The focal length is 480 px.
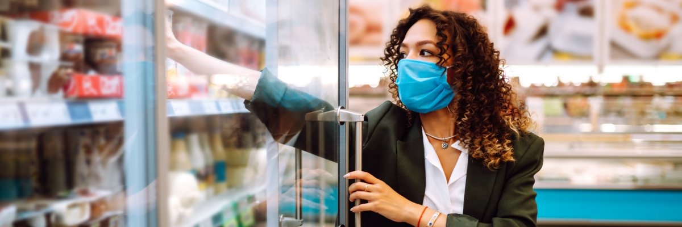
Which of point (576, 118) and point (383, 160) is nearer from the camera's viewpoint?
point (383, 160)

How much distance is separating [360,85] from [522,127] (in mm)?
2881

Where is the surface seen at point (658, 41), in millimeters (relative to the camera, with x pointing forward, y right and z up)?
(3867, 2558, 578)

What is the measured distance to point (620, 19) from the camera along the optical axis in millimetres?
3900

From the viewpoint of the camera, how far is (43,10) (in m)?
0.43

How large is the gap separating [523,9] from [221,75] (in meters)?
3.82

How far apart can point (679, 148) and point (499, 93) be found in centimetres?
284

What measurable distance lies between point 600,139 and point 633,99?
57cm

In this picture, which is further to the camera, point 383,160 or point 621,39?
point 621,39

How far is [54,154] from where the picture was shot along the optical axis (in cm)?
45

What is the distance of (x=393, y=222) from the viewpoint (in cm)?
147

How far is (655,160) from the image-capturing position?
354 centimetres

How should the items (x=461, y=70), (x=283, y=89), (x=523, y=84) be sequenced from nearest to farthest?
1. (x=283, y=89)
2. (x=461, y=70)
3. (x=523, y=84)

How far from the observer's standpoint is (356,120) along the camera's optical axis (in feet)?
3.94

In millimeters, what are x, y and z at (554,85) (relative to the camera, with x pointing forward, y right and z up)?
(4086, 1819, 234)

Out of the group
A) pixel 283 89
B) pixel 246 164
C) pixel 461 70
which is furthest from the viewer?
pixel 461 70

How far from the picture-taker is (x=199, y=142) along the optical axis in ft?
1.90

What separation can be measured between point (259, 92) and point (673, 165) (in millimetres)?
3737

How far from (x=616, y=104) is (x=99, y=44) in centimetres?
410

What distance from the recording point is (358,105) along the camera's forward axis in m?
4.27

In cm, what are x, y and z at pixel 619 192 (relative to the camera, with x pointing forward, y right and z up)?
(350, 203, -58)

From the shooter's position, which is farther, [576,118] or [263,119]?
[576,118]

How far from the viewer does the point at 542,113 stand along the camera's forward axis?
3.95 m
